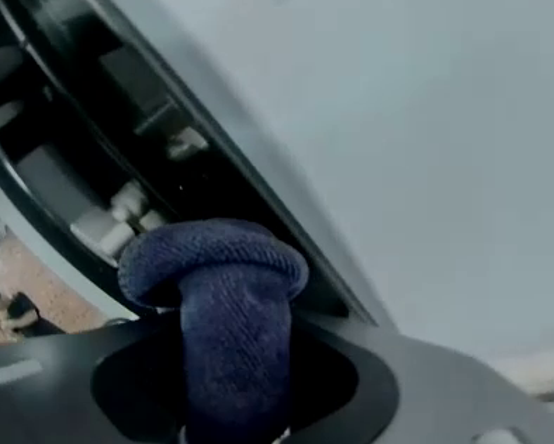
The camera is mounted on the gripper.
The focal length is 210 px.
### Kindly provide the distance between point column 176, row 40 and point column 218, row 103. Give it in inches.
0.9 inches

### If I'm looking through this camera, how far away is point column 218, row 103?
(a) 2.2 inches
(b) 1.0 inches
(a)

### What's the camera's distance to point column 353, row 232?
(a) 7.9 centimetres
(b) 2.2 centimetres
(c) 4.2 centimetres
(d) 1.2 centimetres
(a)

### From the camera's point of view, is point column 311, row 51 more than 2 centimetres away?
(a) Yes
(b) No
(a)

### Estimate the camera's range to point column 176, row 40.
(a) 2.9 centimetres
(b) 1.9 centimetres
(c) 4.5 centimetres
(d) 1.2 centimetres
(c)

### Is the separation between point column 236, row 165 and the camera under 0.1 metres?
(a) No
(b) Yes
(b)

